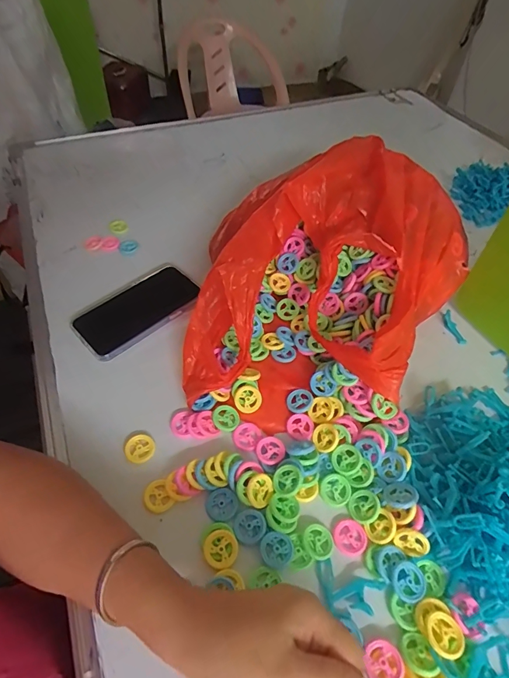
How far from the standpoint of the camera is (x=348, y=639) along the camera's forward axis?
0.242 metres

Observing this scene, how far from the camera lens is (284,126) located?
2.963ft

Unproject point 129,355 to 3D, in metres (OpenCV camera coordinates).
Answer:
(-0.160, 0.021, 0.494)

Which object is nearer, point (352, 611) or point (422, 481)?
point (352, 611)

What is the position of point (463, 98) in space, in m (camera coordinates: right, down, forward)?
(0.870, -1.004, 1.601)

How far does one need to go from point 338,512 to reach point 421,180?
1.363 feet

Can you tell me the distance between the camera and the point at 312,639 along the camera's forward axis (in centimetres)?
23.3

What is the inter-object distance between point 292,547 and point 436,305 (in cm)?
33.4

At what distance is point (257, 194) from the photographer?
1.732ft

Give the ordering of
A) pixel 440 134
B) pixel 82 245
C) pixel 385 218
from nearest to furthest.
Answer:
pixel 385 218 < pixel 82 245 < pixel 440 134

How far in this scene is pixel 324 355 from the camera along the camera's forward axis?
1.493 feet

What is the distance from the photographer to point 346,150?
52.1 cm

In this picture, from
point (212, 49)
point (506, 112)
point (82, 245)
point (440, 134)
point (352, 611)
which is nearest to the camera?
point (352, 611)

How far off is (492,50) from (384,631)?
1964 millimetres

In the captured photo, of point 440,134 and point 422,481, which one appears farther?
point 440,134

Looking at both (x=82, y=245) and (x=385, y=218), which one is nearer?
(x=385, y=218)

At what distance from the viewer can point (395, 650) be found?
295 mm

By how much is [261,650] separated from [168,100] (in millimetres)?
2359

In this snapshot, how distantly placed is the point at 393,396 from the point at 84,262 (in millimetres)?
500

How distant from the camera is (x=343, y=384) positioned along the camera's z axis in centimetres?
41.3

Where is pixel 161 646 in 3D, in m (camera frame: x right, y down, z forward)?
(-0.057, 0.188, 0.236)

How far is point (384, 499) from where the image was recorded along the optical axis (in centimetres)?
35.7

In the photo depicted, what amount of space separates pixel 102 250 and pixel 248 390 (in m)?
0.351
